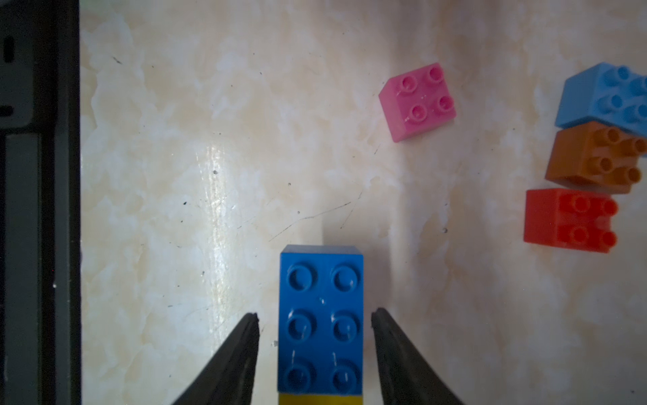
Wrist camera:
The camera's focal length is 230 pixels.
Is it more than 10 centimeters from the camera to the pink four-stud plastic brick at x=418, y=101?
[A] No
[B] Yes
-> B
Guess how far point x=416, y=30 is from the lens.
[A] 15.1 centimeters
[B] 30.0 centimeters
-> A
Tell me the distance from the viewpoint to point x=121, y=263.
[A] 13.8 centimeters
[B] 7.4 centimeters
[C] 2.1 centimeters
[D] 4.0 centimeters
-> A
How far back from the lens is point x=203, y=242?
[A] 13.9 centimeters
[B] 6.9 centimeters
-> A
I need to know if point x=318, y=243 is closer than 8 centimeters to the camera.
[A] No
[B] Yes
-> A
Point x=162, y=200 is how far from the camera?
[A] 14.0 centimeters
[B] 27.4 centimeters
[C] 7.2 centimeters
[D] 3.7 centimeters
-> A
Where along the depth axis is point x=268, y=242, counting from the camera?
[A] 9.3 centimeters
[B] 21.2 centimeters
[C] 14.0 centimeters
[D] 6.1 centimeters
-> C
